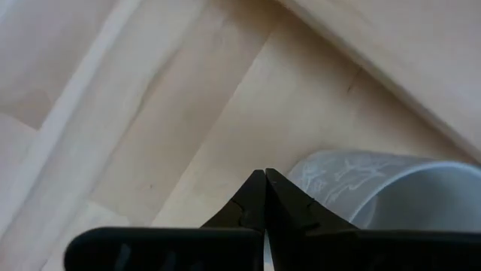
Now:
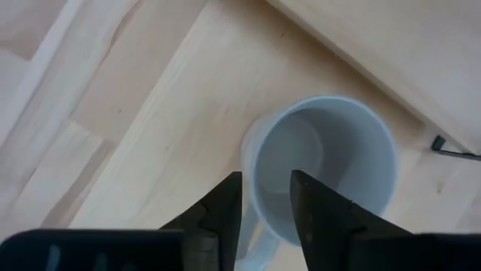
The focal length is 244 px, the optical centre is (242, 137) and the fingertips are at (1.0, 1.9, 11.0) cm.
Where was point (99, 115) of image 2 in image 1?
[125, 192]
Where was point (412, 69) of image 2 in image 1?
out of view
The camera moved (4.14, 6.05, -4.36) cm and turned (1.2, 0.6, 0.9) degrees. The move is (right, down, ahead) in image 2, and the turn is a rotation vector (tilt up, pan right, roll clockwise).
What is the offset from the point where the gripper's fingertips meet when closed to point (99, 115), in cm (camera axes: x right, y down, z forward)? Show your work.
Same point in image 1: (125, 192)
Lens distortion: small
With the camera's turn undone = (125, 192) rotated by (-1.2, -0.6, -0.9) degrees = (122, 200)
Disparity in y = 200 - 115 = 85 px
Pixels from centre = 200 - 137 = 63 px
Depth = (focal length * move down - pixels from centre * move ahead) / disparity = (244 * 6.05 - 63 * (-4.36)) / 85 = (1476.2 - (-274.68)) / 85 = 1750.88 / 85 = 20.6 cm
Right of the camera ≈ -12.2 cm
Down from the camera ≈ -1.9 cm
Offset = (right, down, depth) - fingertips = (-12.2, -1.9, 20.6) - (1.0, 1.9, 11.0) = (-13.2, -3.8, 9.6) cm
Would closing now pinch that exact spot? no
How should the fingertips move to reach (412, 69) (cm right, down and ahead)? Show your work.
Same point in image 1: out of view, so can't triangulate
Estimated depth ≈ 21.5 cm
Right of the camera ≈ 15.2 cm
Down from the camera ≈ -6.1 cm
Offset = (right, down, depth) - fingertips = (15.2, -6.1, 21.5) - (1.0, 1.9, 11.0) = (14.2, -8.0, 10.5) cm
Would closing now pinch that exact spot? no
